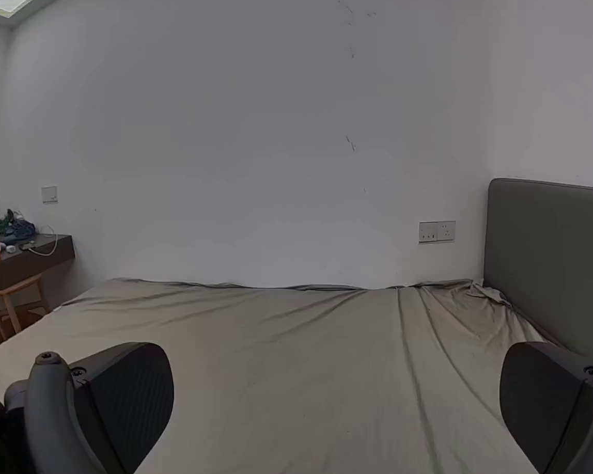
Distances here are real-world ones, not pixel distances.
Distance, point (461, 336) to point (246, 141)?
45.0 inches
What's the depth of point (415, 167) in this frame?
46.4 inches
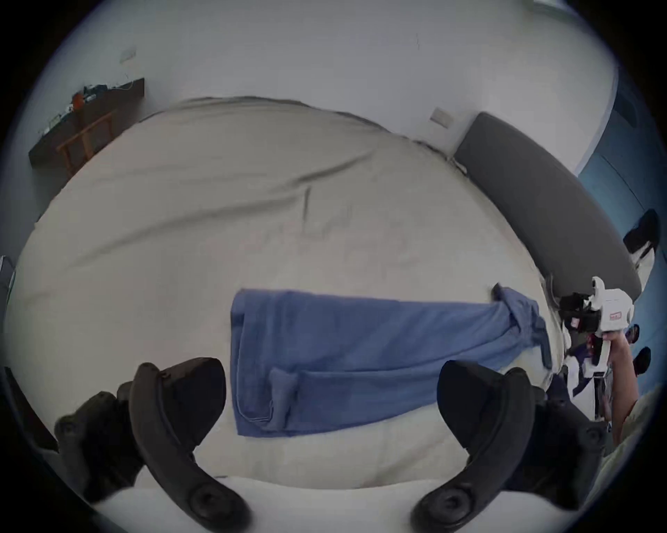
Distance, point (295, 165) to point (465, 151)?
53.9 inches
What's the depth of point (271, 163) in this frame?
20.0 inches
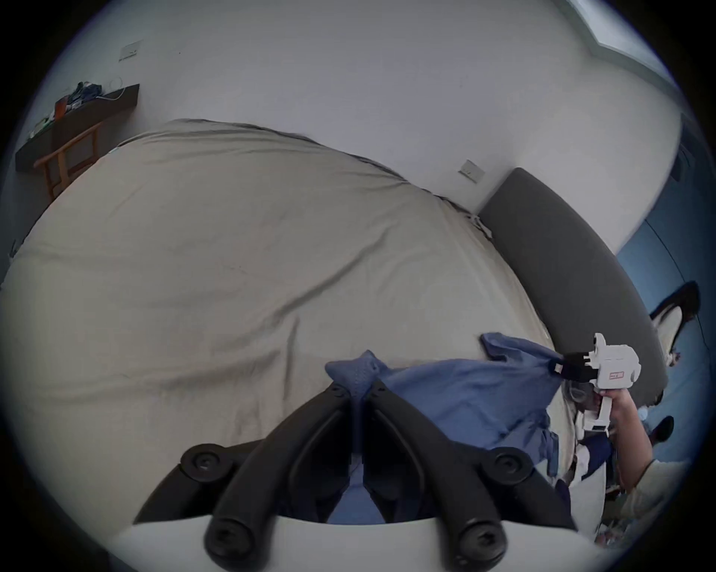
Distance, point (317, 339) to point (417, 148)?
43.5 inches
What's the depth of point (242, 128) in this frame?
27.5 inches
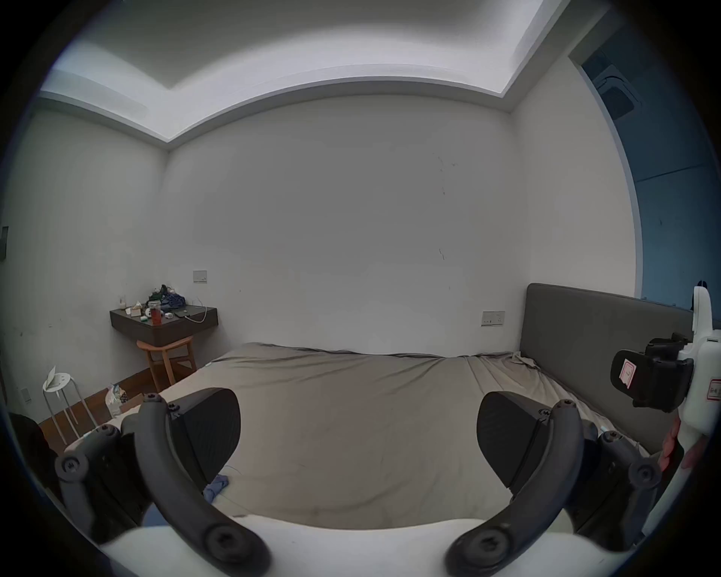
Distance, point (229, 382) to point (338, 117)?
70.1 inches
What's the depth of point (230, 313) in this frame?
56.1 inches
